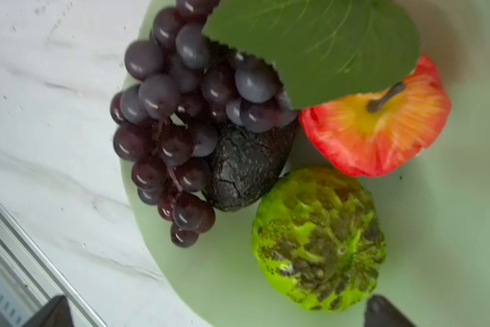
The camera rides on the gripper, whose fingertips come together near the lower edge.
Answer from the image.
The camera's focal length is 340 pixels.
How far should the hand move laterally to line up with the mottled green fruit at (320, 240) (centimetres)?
Right by 5 centimetres
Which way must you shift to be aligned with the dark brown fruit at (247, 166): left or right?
Right
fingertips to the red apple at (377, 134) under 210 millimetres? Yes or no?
Yes
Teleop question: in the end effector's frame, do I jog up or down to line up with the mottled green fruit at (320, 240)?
Down
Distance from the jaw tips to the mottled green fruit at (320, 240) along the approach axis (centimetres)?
Around 6 centimetres
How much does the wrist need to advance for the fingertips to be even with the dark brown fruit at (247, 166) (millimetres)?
Around 92 millimetres
